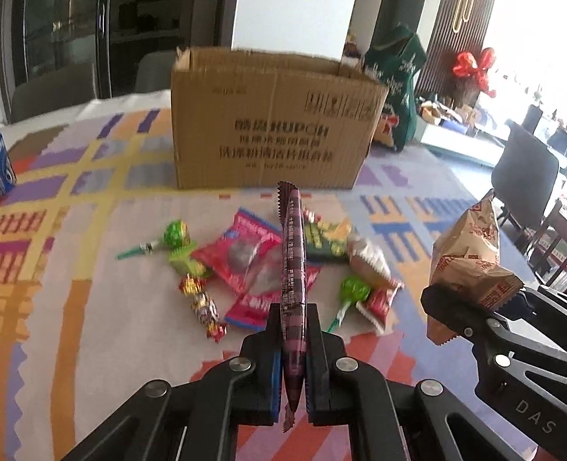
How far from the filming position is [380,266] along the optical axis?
21.9cm

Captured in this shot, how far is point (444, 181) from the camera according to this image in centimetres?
44.6

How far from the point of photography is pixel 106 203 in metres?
0.285

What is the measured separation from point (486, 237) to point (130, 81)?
371.1 cm

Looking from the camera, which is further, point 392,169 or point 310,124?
point 392,169

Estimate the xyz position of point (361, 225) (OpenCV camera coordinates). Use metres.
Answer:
(0.092, -0.006, 0.316)

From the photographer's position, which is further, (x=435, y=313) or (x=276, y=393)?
(x=435, y=313)

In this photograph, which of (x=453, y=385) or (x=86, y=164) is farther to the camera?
(x=86, y=164)

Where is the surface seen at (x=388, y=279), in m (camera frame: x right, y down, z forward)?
(0.088, 0.040, 0.216)

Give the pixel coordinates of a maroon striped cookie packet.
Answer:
(292, 278)

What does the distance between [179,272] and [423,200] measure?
1.157ft

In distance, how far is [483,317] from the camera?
0.102m

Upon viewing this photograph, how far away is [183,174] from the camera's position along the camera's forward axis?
299 mm

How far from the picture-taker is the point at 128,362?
0.165 metres

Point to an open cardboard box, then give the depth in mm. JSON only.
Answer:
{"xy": [273, 142], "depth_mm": 291}

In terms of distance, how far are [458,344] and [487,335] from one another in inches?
6.15

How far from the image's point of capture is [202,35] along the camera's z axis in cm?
122.7

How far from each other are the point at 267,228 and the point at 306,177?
0.109 m

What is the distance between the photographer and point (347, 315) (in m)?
0.225

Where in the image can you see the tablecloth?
(28,296)
